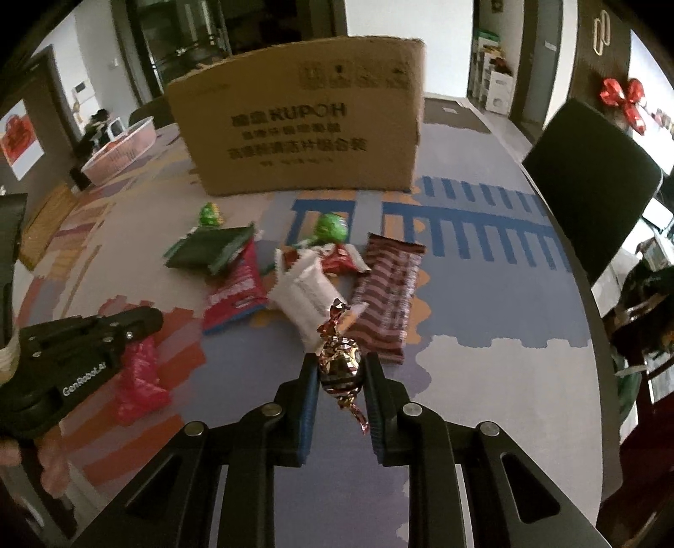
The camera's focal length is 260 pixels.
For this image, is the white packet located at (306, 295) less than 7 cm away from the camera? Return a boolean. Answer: False
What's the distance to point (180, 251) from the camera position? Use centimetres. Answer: Approximately 20 cm.
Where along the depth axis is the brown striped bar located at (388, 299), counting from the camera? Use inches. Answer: Approximately 7 in.
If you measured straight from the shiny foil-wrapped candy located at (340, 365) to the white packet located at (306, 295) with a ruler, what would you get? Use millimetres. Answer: Approximately 59 mm.
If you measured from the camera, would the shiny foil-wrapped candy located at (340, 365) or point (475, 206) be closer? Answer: The shiny foil-wrapped candy located at (340, 365).
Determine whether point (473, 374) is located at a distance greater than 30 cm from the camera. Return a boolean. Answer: False
